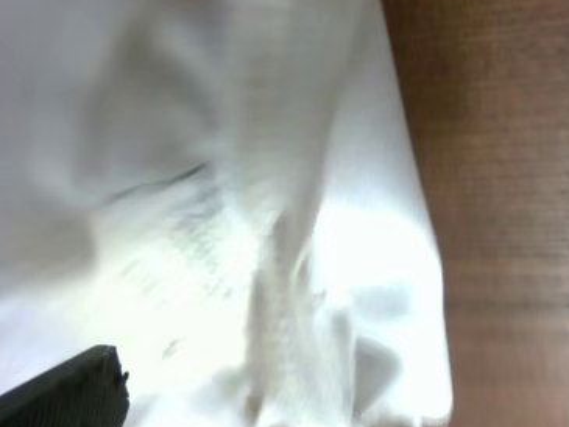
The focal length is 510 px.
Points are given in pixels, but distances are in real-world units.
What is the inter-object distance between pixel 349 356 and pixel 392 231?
1.87 inches

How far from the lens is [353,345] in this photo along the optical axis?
0.163m

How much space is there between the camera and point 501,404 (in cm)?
16.3

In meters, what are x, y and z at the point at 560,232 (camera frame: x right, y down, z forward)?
(0.076, 0.006, 0.131)

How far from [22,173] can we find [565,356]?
0.586 ft

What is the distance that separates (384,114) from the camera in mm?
129

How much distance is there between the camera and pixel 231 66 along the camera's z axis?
0.437 feet

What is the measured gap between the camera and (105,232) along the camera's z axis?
17.1 centimetres

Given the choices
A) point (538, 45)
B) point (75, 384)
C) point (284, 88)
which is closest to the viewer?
point (75, 384)

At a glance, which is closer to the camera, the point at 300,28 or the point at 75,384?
the point at 75,384

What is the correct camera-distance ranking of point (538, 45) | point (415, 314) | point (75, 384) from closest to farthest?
point (75, 384) < point (538, 45) < point (415, 314)

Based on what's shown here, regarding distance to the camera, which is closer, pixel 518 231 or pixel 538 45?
pixel 538 45

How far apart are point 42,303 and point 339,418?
11.3 centimetres

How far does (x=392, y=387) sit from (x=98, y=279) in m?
0.105

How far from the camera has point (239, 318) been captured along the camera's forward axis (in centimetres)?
16.8

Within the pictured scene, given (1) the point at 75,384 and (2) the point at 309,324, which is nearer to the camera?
(1) the point at 75,384

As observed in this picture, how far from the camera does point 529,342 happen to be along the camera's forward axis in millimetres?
149

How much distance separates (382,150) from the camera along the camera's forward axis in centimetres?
13.4

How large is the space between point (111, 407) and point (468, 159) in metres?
0.099

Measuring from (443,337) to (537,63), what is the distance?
0.287 feet

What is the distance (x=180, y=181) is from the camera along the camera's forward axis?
153mm

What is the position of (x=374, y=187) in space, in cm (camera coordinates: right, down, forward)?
(2.6, -0.7, 13.9)

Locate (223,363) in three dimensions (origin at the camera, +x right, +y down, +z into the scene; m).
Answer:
(-0.020, 0.051, 0.180)
